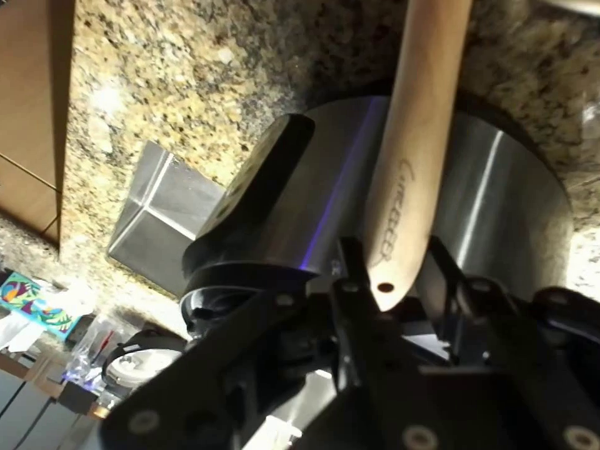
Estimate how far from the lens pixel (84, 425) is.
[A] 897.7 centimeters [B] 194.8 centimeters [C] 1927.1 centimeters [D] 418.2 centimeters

[D] 418.2 centimeters

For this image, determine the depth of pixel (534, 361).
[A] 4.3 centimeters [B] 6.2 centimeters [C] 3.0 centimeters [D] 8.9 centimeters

[D] 8.9 centimeters

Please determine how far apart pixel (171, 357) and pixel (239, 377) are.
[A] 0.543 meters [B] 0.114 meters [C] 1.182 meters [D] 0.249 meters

[C] 1.182 meters

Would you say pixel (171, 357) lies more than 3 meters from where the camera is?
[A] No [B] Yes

[A] No

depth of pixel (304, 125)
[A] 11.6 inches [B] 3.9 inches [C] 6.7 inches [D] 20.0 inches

[A] 11.6 inches

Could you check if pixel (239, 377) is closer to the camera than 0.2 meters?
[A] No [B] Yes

[B] Yes

